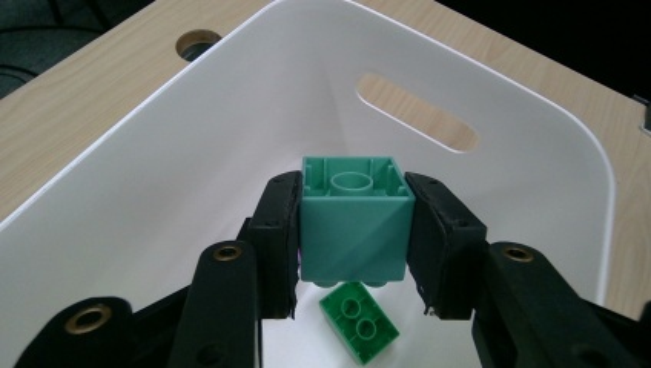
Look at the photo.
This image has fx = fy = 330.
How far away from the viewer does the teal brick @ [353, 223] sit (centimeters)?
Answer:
8.8 centimeters
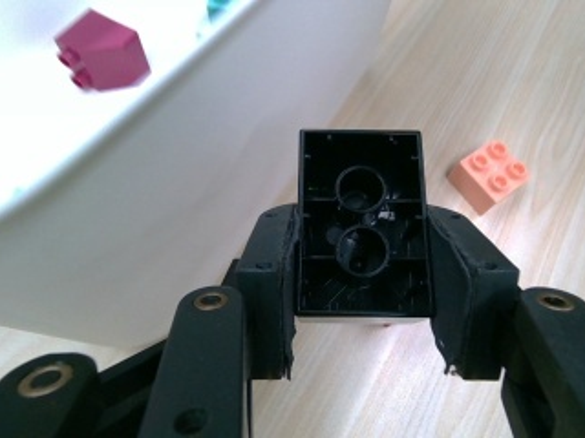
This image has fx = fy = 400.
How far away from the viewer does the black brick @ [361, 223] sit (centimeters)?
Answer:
9.4 centimeters
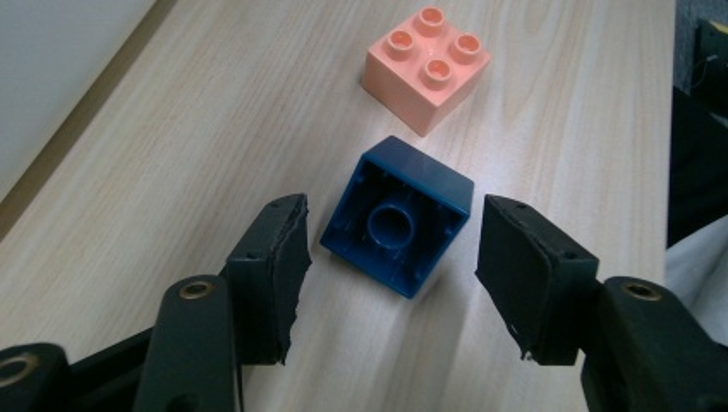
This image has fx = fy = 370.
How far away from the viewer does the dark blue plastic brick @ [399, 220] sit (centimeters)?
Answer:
9.8 centimeters
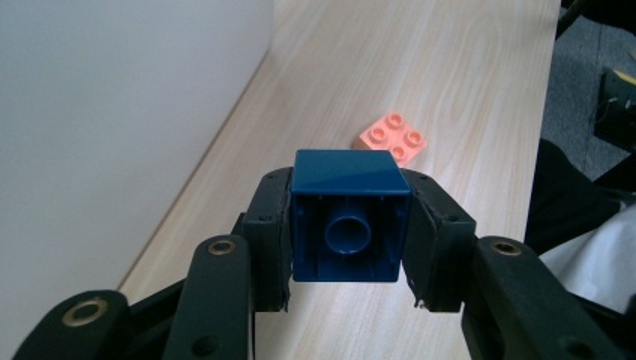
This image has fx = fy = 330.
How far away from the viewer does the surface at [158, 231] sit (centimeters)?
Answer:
18.0 centimeters
